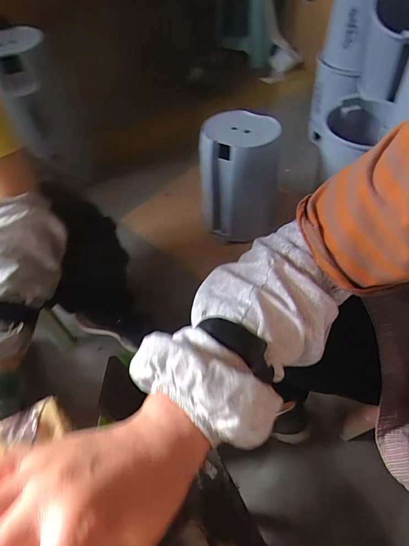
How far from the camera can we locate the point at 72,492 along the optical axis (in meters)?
0.18

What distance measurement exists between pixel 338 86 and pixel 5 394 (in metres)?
1.34

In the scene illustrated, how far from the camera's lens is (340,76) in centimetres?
120.9

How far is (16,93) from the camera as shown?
1.20 meters

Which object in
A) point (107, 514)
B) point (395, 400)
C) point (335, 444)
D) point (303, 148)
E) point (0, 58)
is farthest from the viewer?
point (303, 148)

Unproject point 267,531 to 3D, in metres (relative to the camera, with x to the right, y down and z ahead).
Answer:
(0.126, 0.515, 0.708)

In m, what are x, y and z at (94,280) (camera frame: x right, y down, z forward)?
(-0.211, 0.015, 0.683)

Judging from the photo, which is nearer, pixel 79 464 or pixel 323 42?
pixel 79 464

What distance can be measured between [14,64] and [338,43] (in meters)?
1.04

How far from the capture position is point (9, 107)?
4.057ft

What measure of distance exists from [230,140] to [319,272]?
761 mm

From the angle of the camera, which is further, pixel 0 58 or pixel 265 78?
pixel 265 78

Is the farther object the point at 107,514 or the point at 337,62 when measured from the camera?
the point at 337,62

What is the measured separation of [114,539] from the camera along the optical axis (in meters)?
0.17

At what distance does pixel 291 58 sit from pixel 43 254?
1.81m

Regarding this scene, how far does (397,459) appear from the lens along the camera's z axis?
0.46 meters

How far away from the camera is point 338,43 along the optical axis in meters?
1.13

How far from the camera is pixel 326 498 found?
2.506 feet

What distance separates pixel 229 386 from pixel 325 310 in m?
0.13

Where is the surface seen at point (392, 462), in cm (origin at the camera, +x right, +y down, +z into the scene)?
(24.5, 24.6, 46.3)

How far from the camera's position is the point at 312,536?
27.86 inches

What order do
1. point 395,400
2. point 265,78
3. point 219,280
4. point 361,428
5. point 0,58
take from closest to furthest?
point 219,280
point 395,400
point 361,428
point 0,58
point 265,78

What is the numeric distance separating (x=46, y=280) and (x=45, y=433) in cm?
25.1
